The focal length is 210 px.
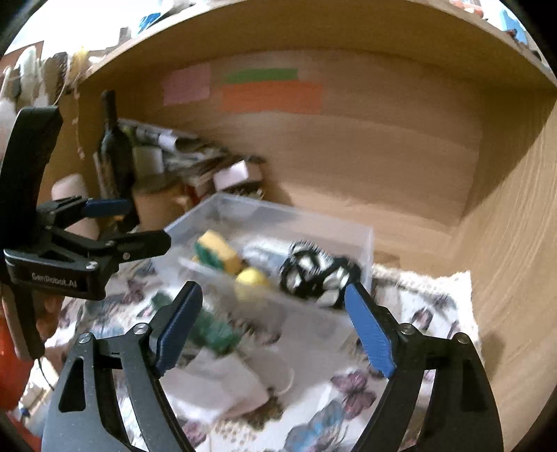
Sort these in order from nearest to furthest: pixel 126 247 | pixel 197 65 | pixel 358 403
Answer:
pixel 126 247, pixel 358 403, pixel 197 65

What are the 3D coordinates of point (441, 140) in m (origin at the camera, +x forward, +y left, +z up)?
(0.262, -0.293, 0.157)

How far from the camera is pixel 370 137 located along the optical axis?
1.048ft

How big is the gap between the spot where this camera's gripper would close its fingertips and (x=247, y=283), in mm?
68

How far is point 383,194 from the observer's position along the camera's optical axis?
14.22 inches

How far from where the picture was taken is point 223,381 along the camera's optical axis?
132mm

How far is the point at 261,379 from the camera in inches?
6.87

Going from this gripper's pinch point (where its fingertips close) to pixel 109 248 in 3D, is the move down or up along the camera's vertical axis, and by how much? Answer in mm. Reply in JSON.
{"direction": "up", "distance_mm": 25}

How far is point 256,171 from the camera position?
40.4 cm

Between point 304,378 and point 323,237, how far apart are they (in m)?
0.201

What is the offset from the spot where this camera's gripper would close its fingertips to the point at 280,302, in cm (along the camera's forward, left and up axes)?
(5.1, -0.6, -2.7)

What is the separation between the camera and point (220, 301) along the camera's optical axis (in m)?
0.232

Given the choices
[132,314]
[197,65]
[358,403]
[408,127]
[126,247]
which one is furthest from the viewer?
[197,65]

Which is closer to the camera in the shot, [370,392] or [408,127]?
[370,392]

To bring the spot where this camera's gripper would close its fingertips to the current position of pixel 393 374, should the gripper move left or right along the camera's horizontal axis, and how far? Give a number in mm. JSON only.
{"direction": "right", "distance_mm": 38}

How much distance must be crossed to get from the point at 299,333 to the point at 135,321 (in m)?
0.201

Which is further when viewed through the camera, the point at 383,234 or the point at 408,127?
the point at 383,234

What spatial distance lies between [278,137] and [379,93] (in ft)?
0.680

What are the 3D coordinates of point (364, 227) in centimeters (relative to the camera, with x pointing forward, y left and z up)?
(27.2, -12.4, 0.4)

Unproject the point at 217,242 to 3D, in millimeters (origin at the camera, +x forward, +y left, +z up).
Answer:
(264, 70, -15)

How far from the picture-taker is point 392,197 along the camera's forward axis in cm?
35.7

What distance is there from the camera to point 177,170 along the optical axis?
352mm

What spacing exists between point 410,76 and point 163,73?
530 millimetres

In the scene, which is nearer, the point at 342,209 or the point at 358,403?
the point at 358,403

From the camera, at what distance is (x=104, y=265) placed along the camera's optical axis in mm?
94

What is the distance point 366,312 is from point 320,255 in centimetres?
21.0

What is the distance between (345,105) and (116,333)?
482 mm
